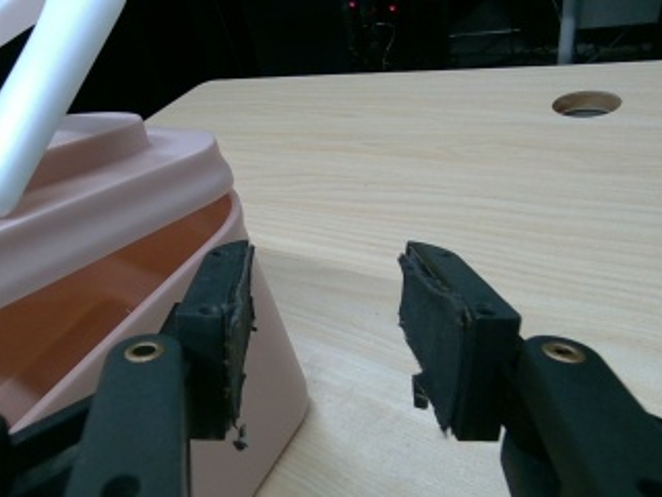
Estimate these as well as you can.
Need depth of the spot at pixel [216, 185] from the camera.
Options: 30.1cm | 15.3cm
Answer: 15.3cm
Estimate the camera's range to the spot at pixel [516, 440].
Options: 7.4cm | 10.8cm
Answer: 7.4cm
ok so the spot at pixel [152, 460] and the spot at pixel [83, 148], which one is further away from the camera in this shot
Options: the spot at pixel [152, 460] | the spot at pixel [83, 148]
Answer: the spot at pixel [83, 148]
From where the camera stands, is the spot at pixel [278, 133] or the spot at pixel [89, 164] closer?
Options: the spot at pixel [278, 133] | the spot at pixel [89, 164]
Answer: the spot at pixel [89, 164]
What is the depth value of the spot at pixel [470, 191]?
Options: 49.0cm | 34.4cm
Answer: 34.4cm
